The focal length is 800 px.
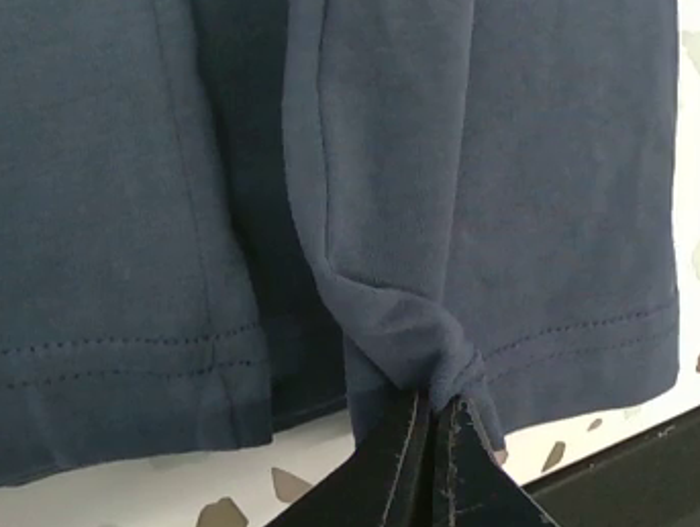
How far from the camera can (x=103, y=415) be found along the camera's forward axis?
0.161 m

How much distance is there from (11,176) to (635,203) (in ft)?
0.417

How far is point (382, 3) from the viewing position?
0.140 meters

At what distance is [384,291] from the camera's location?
148 millimetres

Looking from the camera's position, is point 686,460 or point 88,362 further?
point 686,460

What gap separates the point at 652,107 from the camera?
175mm

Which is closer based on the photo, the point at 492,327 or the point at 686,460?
the point at 492,327

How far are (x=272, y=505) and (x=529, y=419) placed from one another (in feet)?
0.205

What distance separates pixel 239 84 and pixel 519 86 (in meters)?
0.056

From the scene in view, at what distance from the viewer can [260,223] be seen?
16.3 centimetres

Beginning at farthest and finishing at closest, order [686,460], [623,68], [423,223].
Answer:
[686,460], [623,68], [423,223]

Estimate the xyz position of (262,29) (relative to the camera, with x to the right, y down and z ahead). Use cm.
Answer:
(-1.6, -4.4, 15.4)

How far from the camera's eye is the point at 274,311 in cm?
16.8

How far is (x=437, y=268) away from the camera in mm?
152

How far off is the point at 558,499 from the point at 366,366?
9.9 cm

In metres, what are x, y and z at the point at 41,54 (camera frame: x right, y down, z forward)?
(-0.051, -0.035, 0.144)

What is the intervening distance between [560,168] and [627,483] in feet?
0.353

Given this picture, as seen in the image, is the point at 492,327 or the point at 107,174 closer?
the point at 107,174

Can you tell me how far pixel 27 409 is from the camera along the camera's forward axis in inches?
6.16

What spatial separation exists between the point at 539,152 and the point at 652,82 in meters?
0.032

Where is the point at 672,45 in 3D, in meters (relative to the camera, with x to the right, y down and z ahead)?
(0.074, -0.050, 0.175)

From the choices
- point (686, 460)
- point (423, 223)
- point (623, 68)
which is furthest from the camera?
point (686, 460)

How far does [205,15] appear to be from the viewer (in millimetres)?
152
